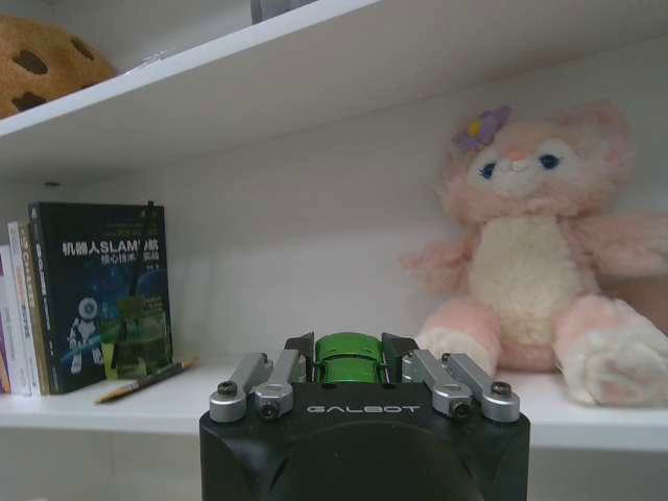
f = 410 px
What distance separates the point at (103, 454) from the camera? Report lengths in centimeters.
78.5 cm

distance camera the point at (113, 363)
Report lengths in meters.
0.596 m

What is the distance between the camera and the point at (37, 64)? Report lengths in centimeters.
55.2 cm

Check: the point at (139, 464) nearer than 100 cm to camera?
Yes

